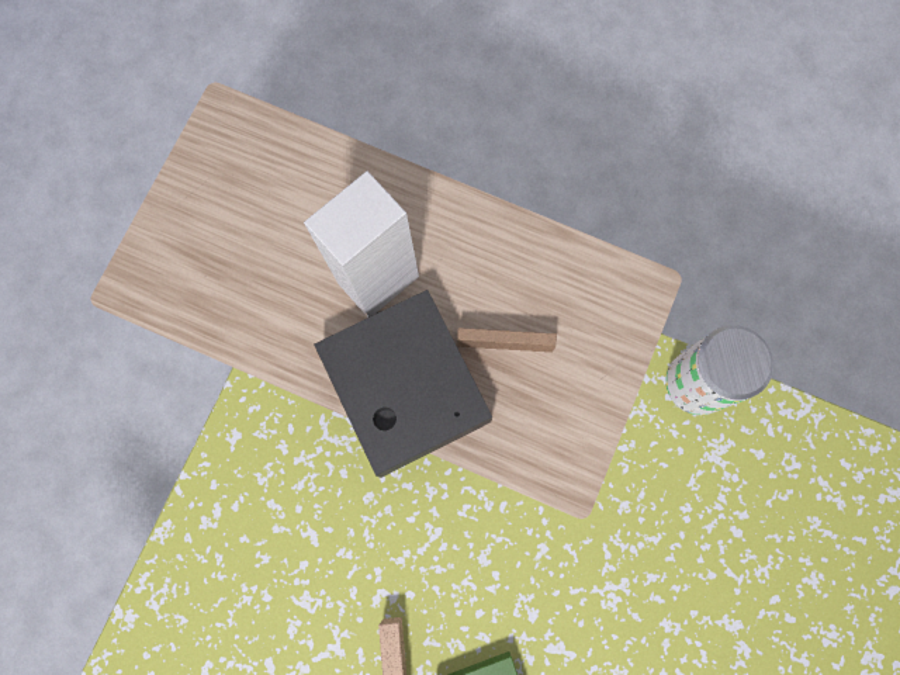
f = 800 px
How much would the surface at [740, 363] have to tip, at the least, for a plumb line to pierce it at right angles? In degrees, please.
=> 0
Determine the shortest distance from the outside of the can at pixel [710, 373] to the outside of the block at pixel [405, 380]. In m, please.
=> 0.179
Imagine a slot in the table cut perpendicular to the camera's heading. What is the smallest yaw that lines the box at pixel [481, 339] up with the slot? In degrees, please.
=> 4
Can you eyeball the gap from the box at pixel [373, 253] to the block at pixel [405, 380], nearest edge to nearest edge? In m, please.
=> 0.011
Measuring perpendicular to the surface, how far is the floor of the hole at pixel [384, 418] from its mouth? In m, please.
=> 0.021
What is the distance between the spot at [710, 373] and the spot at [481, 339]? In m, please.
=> 0.218
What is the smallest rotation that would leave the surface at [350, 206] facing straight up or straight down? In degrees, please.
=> 0
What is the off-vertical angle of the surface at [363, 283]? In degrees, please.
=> 0
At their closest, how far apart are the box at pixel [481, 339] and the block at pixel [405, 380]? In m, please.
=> 0.004
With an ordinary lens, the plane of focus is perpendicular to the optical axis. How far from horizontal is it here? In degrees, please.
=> 12
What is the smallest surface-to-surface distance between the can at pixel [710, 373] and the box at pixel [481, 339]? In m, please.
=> 0.116
